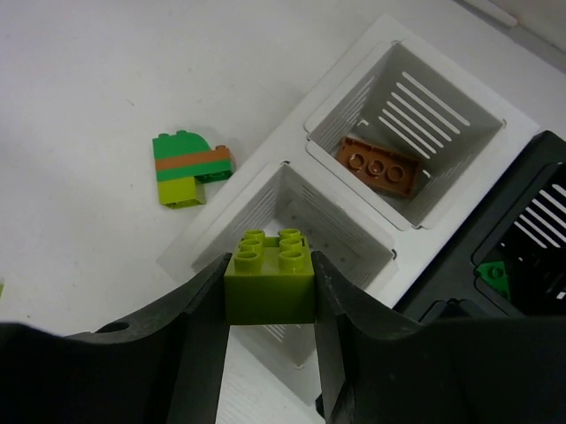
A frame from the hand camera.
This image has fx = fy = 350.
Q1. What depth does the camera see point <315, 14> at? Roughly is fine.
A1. 34cm

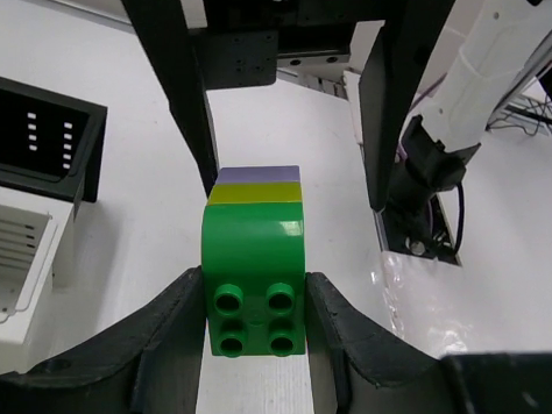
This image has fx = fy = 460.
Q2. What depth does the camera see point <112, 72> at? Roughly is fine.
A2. 62cm

